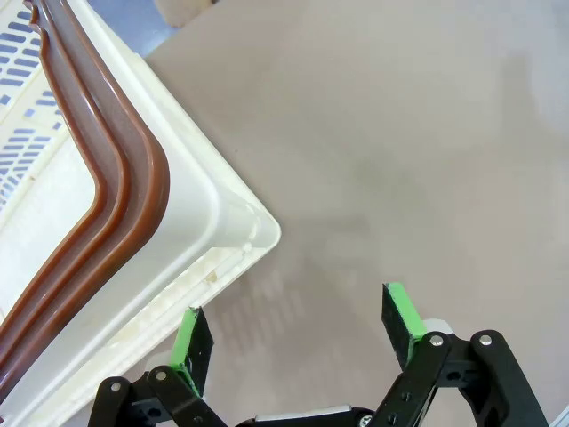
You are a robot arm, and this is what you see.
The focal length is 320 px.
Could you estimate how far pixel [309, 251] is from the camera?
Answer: 0.265 m
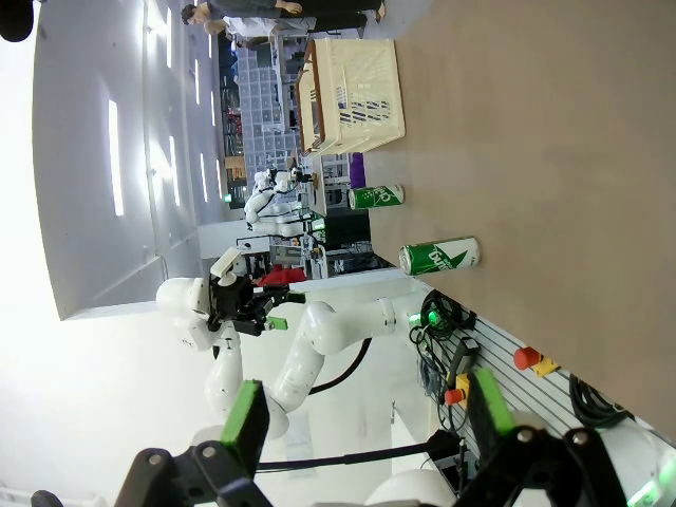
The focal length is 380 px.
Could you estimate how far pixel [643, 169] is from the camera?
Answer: 0.283 m
